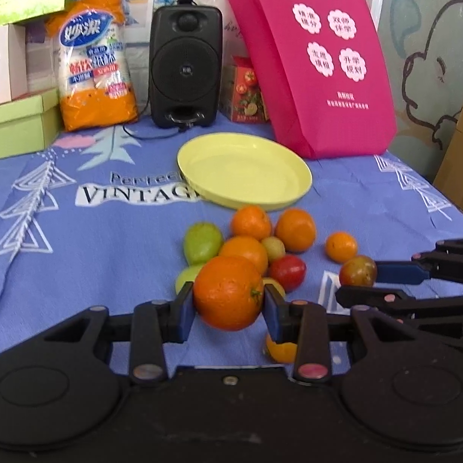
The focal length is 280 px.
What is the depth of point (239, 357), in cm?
18.2
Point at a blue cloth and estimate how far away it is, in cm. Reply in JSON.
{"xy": [24, 242], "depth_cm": 23.7}
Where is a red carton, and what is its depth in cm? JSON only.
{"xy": [240, 102], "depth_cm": 51.2}
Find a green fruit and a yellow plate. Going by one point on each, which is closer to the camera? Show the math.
Green fruit: pixel (202, 242), depth ≈ 23.8 cm
Yellow plate: pixel (234, 170), depth ≈ 39.2 cm
Compare the depths: 23.8 < 39.2
Answer: green fruit
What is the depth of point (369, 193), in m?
0.401
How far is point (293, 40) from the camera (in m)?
0.416
